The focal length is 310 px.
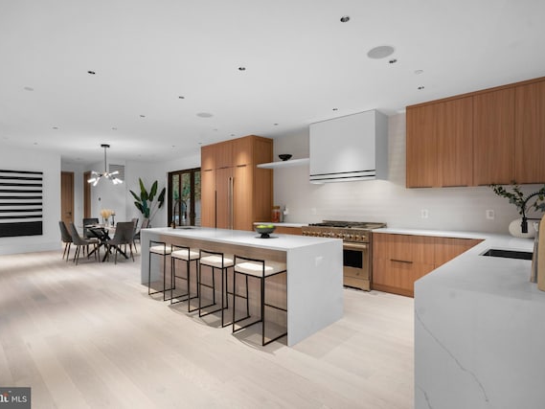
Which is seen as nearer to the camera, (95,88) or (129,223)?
(95,88)

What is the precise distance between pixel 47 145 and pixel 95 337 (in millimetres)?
6198

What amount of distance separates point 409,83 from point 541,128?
1.45 m

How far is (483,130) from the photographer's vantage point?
146 inches

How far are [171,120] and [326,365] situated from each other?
4268mm

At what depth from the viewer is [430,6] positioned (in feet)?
7.06

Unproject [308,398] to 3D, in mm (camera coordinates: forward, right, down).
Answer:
(2013, 236, 1261)

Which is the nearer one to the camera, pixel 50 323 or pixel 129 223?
pixel 50 323

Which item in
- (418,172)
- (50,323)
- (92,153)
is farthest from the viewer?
(92,153)

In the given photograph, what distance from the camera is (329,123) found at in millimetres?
5024

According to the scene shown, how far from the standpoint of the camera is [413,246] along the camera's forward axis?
157 inches

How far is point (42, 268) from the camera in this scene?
6.02m

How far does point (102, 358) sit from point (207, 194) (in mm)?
4743

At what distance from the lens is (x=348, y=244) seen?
14.8 ft

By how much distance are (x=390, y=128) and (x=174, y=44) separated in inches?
135

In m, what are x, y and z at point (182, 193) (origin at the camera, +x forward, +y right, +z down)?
(9.40, -2.73, -0.32)

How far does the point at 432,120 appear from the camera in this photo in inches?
162

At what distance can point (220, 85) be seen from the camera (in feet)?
11.8

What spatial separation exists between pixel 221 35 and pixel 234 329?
2.66m

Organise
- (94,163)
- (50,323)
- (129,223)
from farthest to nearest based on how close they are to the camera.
(94,163) → (129,223) → (50,323)

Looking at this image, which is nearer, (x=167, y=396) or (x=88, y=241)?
(x=167, y=396)

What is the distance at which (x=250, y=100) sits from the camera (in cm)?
409

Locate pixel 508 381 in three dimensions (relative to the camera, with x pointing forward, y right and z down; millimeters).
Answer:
(1156, 875, 658)
